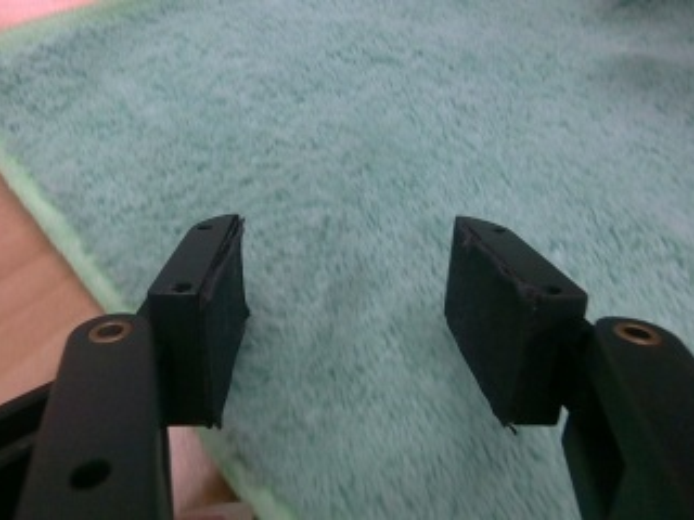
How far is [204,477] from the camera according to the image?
9.1 cm

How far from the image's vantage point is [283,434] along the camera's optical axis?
90mm

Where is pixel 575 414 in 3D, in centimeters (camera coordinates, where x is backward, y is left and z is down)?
(-7.6, -3.6, 2.4)

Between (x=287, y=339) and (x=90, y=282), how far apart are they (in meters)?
0.05

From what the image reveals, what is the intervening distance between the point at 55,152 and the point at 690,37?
9.05 inches

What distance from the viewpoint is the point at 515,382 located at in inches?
3.11

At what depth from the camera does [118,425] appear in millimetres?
53

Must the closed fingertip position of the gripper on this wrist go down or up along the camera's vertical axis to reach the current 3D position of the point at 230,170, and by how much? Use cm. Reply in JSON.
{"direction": "up", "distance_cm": 2.0}

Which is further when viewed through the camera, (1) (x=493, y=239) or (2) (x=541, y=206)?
(2) (x=541, y=206)

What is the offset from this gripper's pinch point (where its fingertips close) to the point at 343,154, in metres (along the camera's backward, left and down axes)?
(-0.028, -0.001, -0.026)

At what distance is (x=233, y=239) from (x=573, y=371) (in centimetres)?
6.4

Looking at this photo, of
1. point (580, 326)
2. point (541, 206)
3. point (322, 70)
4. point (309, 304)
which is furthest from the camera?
point (322, 70)

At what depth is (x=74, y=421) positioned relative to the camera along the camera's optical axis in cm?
5.3

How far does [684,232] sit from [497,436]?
82 millimetres

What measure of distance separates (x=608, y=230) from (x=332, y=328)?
81 millimetres

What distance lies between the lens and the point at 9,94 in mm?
134

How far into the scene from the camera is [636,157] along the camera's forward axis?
151 mm

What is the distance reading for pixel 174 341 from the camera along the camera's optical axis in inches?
2.81

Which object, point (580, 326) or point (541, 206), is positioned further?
point (541, 206)

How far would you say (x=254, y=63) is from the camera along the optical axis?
15.9cm

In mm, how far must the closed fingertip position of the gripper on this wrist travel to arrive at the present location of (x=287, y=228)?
15

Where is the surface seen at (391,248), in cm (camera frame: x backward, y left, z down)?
(-11.6, -1.1, -0.3)

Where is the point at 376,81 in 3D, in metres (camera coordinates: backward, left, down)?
(-0.160, -0.010, -0.061)

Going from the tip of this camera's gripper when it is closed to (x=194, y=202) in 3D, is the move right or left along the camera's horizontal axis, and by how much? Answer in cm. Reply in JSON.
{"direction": "left", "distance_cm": 3.7}

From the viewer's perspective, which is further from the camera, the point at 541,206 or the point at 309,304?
the point at 541,206

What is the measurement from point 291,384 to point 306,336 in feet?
0.04

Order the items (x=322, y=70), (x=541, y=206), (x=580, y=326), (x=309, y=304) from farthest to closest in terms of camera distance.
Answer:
(x=322, y=70), (x=541, y=206), (x=309, y=304), (x=580, y=326)
